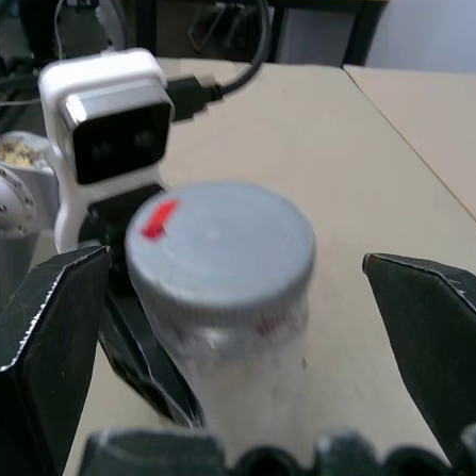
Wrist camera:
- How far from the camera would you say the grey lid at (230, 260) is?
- 0.104 m
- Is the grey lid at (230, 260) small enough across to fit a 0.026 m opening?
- no
